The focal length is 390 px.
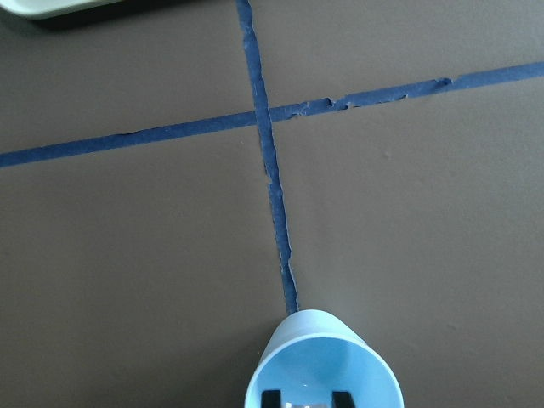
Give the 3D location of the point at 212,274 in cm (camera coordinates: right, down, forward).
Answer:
(-4.2, 5.0, 27.5)

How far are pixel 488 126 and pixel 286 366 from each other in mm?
212

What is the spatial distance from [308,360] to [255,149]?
0.487 feet

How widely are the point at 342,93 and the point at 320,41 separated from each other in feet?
0.13

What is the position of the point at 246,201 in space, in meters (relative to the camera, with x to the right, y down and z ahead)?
(-0.019, -0.001, 0.274)

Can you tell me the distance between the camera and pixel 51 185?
11.02 inches

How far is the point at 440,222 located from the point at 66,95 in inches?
10.86

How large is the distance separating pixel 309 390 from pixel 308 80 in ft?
0.69

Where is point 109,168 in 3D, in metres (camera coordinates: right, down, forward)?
(-0.116, -0.024, 0.278)

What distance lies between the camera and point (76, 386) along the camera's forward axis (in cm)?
28.0

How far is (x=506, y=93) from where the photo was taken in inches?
10.45

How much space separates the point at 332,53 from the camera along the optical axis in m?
0.27

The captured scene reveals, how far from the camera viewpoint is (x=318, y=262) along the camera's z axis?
0.27 metres

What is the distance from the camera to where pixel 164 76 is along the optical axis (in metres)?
0.28

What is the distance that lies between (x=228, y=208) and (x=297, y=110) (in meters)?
0.08

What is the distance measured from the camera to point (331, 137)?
0.888 feet

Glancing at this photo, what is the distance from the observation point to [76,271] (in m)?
0.28

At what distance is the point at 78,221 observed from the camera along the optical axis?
0.28 m
